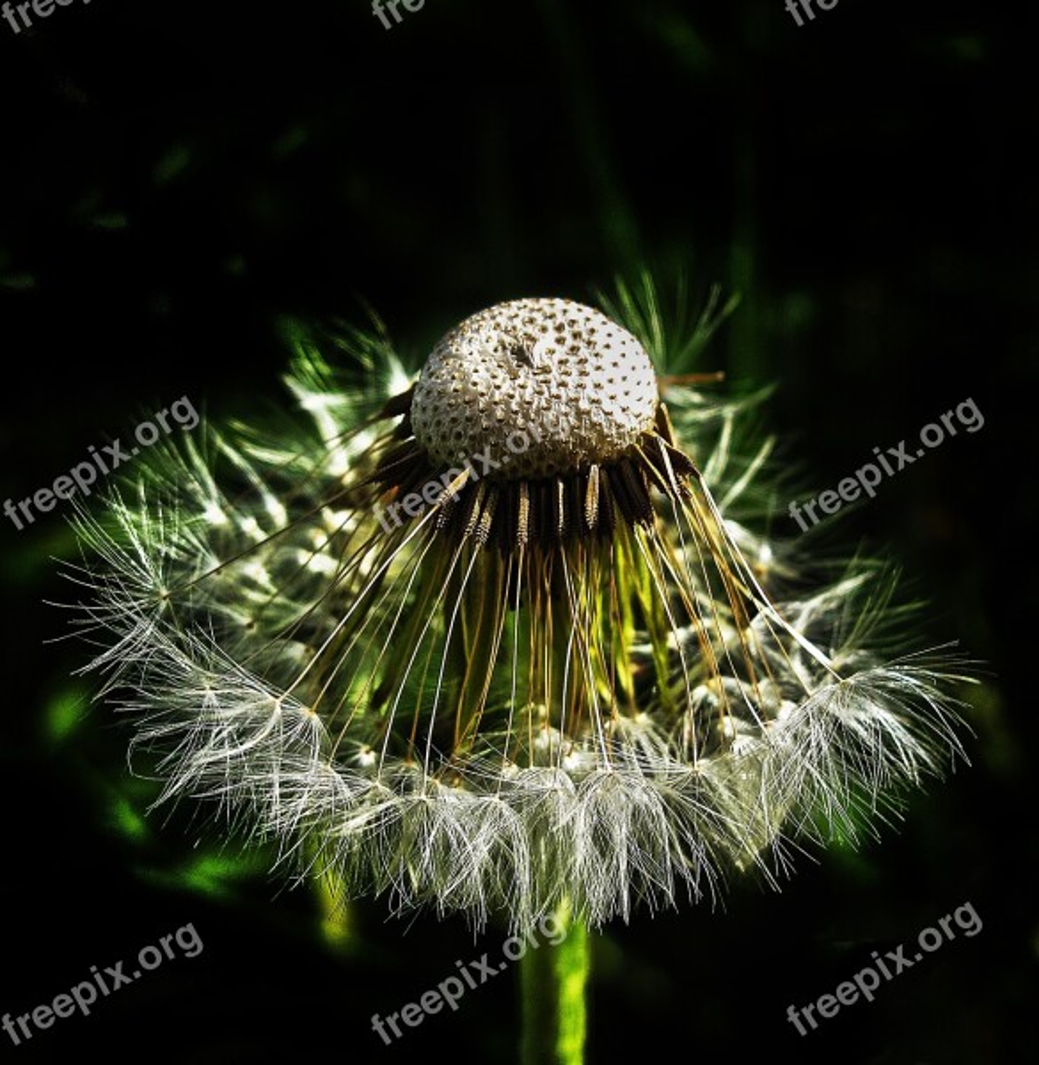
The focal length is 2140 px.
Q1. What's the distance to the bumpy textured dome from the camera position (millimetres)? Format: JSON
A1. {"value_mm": 102}

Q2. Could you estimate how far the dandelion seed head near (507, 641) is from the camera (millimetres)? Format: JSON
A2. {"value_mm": 110}

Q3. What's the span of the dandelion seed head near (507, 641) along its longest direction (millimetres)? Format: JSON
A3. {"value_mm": 44}

